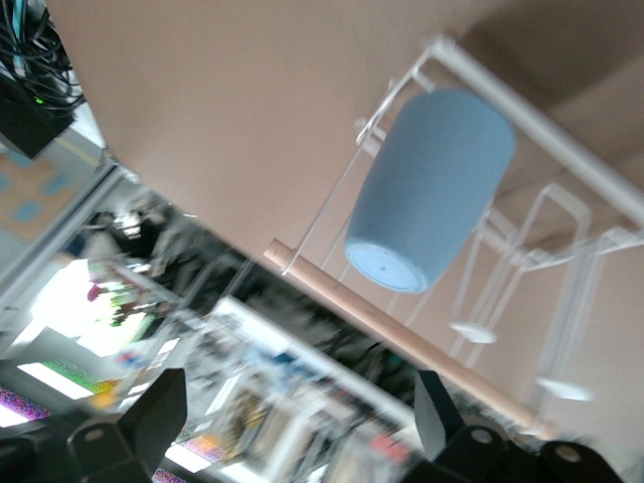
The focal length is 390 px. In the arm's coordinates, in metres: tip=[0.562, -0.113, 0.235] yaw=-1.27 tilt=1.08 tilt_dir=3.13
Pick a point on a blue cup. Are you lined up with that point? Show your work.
Blue cup: pixel (431, 189)
Where the gripper would land if lowered vertically: (386, 237)
Gap right in the image ~ 0.010 m
Gap up in the image ~ 0.007 m
Image right, in the arm's axes = (cos(yaw), sin(yaw)) = (cos(-1.27), sin(-1.27)) = (0.296, -0.955)
Image up, in the arm's axes = (-sin(yaw), cos(yaw)) = (0.955, 0.296)
Move = gap right * image right + gap up * image up = 0.010 * (0.296, -0.955) + 0.007 * (0.955, 0.296) = (0.010, -0.007) m
Target = tip + move = (0.562, -0.113) + (0.010, -0.007) = (0.572, -0.120) m
Distance to move = sqrt(0.010**2 + (-0.007)**2) = 0.012 m
Lined up (within 0.02 m)? 0.012 < 0.02, so yes
